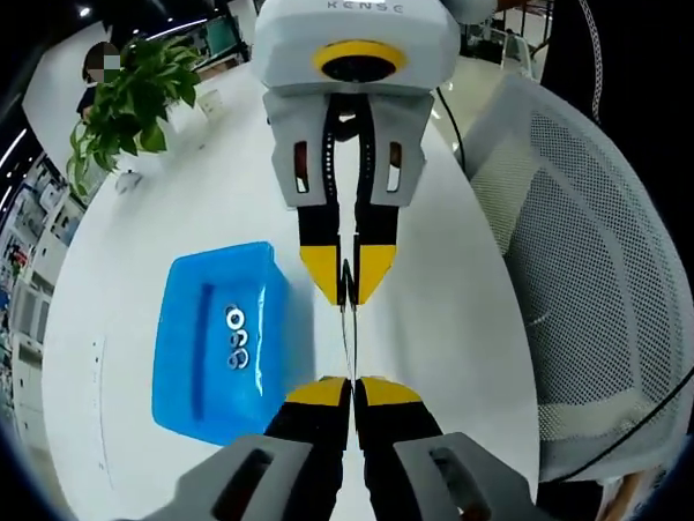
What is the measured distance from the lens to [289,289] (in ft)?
0.775

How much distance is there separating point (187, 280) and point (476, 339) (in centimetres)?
29.2

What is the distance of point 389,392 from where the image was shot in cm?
8.9

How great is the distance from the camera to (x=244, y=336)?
0.694 ft

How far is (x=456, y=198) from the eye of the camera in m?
0.268

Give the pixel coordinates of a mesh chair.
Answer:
[577,255]

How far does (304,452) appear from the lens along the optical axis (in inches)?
1.92

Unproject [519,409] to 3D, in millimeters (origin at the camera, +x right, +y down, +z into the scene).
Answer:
(152, 130, 144)

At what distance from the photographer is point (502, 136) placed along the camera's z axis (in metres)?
0.245

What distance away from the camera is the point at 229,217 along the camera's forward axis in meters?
0.303

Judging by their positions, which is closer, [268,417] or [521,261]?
[268,417]

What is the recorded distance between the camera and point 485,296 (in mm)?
204

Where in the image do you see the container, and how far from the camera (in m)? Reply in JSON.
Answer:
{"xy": [214, 336], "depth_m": 0.216}

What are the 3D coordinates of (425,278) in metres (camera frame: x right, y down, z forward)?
(0.074, 0.017, 0.223)

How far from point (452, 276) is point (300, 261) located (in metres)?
0.153

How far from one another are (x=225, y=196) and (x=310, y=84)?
302 mm

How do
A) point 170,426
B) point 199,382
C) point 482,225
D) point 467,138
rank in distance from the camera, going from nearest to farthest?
point 170,426, point 199,382, point 482,225, point 467,138

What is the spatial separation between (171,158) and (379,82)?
2.067 ft

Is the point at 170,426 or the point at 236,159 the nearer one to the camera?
the point at 170,426
